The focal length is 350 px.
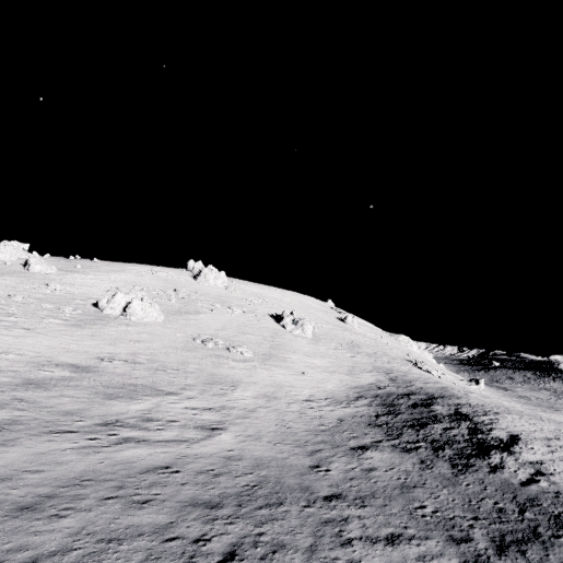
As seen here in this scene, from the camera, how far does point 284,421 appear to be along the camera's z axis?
22.2 meters

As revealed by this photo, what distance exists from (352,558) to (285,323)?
153 ft

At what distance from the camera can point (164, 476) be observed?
41.8 feet

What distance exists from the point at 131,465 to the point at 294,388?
1946 cm

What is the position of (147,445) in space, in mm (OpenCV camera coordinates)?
(-6117, 7561, 15507)

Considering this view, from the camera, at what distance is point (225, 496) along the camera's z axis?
11719mm

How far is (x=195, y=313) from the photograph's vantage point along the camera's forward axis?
160 ft

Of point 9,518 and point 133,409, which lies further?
point 133,409

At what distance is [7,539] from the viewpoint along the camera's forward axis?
826 centimetres

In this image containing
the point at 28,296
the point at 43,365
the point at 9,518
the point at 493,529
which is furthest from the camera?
the point at 28,296

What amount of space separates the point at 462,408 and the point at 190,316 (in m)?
33.3

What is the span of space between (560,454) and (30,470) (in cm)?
2572

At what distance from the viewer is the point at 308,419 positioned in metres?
23.6

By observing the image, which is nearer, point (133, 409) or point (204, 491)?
point (204, 491)

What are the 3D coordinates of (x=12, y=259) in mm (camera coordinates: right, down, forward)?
(-42282, -3057, 55407)

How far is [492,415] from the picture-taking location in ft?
88.2

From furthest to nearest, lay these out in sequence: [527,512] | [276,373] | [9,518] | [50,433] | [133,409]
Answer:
[276,373] → [133,409] → [50,433] → [527,512] → [9,518]

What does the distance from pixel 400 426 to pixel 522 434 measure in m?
7.69

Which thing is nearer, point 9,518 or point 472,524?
point 9,518

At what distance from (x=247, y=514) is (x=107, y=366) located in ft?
62.5

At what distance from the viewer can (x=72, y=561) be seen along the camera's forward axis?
25.6 feet

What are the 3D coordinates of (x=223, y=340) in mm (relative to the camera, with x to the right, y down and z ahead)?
(-6815, 7228, 40897)

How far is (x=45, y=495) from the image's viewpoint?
10436 millimetres
